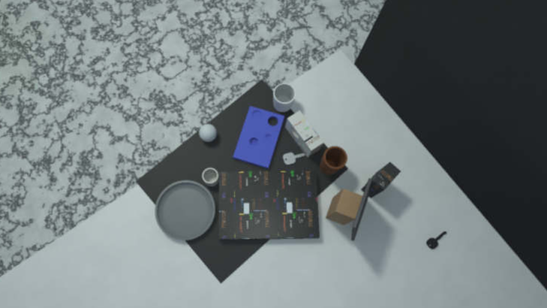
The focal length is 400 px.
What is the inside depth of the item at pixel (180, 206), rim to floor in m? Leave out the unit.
0.01
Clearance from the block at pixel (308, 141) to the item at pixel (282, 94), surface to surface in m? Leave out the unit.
0.03
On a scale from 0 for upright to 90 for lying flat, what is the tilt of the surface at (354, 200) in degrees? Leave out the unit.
90
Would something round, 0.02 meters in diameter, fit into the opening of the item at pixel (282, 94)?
yep
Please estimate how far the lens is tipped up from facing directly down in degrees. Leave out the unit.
17
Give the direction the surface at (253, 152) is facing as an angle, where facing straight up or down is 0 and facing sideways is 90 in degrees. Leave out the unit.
0
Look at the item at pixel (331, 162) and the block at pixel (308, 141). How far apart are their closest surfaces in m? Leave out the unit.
0.02
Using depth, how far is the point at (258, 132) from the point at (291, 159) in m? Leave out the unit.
0.10
